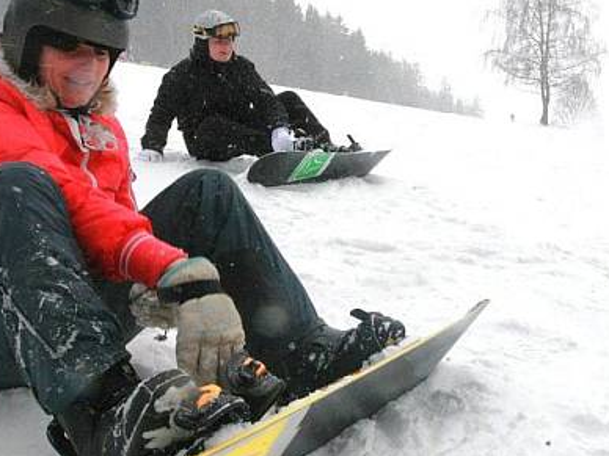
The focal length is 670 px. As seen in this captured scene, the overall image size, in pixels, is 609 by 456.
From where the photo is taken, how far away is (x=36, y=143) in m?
1.69

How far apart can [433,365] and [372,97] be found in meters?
66.7

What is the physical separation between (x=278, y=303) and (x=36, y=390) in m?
0.70

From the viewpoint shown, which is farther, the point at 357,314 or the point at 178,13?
the point at 178,13

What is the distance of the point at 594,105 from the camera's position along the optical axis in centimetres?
2454

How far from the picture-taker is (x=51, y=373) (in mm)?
1320

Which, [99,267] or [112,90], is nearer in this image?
[99,267]

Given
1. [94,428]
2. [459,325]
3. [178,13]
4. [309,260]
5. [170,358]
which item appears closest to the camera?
[94,428]

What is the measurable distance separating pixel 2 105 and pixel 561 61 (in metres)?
24.8

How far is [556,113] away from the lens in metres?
24.9

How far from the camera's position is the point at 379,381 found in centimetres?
166

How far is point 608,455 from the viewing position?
1.71 metres

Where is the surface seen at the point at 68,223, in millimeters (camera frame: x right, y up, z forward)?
(-512, 10, 1544)

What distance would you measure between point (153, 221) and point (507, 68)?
24.4 m

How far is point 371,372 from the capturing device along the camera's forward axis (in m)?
1.54

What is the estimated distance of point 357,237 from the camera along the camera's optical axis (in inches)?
151

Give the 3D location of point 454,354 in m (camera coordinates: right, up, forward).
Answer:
(0.51, -0.43, 2.22)

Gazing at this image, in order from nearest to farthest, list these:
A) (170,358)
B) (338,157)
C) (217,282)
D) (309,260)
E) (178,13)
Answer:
(217,282) < (170,358) < (309,260) < (338,157) < (178,13)

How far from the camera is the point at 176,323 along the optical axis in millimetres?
1602

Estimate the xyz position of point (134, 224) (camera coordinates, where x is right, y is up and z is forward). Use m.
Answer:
(-0.41, 0.01, 1.70)

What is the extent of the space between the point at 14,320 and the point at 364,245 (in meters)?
2.51

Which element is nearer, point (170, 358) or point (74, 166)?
point (74, 166)

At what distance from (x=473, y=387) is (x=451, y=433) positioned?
0.76 feet
